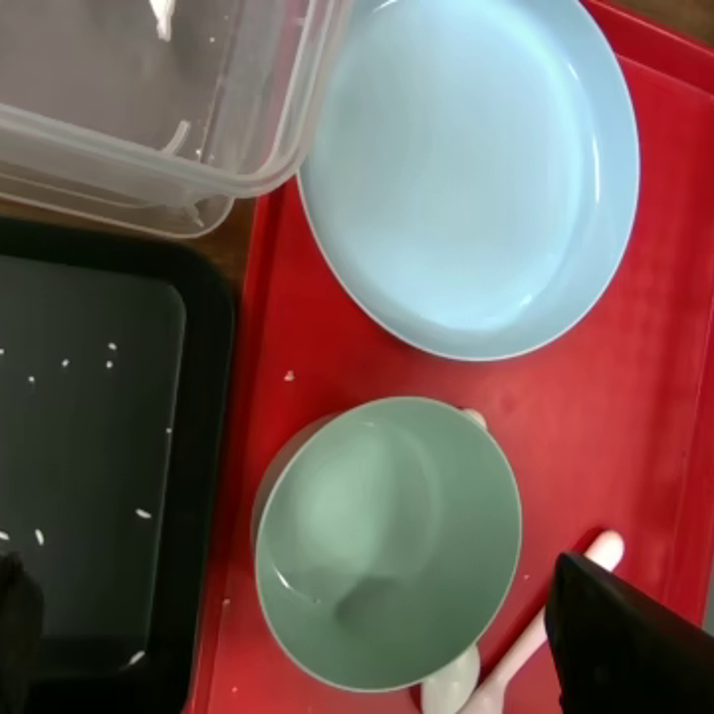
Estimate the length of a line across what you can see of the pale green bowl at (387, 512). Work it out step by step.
True span: about 11.7 cm
Opposite edges: (256, 571), (520, 518)
Span in the image = sqrt((520 - 256)^2 + (571 - 518)^2) = 269 px
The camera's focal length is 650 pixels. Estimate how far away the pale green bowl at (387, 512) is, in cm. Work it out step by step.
Depth = focal length * true span / span in the image = 650 * 11.7 / 269 = 28.3 cm
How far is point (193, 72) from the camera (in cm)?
26.0
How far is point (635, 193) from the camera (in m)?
0.32
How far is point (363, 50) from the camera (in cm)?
28.4
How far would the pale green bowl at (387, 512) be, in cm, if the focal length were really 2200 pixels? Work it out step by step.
Depth = focal length * true span / span in the image = 2200 * 11.7 / 269 = 95.7 cm
